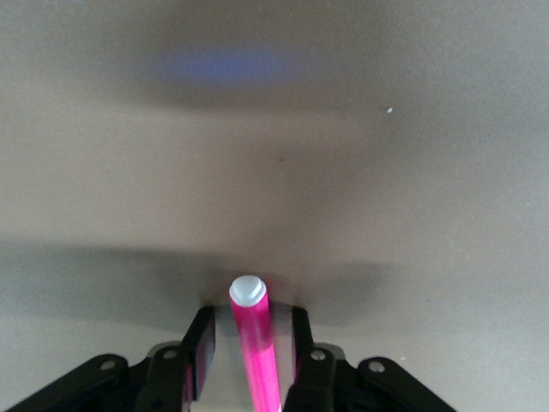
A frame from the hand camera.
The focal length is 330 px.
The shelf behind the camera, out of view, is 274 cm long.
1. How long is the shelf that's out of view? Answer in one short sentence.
The shelf is 274 cm long.
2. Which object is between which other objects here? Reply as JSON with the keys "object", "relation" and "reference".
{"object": "pink stick-shaped object", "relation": "between", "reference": "black gripper fingers"}
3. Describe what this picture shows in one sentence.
A black two-fingered gripper is positioned around a bright pink cylinder with a whitish end, against a plain greyish surface with soft shadows.
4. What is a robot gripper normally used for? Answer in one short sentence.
It is used to grasp, hold and move objects.
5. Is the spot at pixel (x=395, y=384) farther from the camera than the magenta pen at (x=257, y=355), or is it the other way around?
The magenta pen at (x=257, y=355).
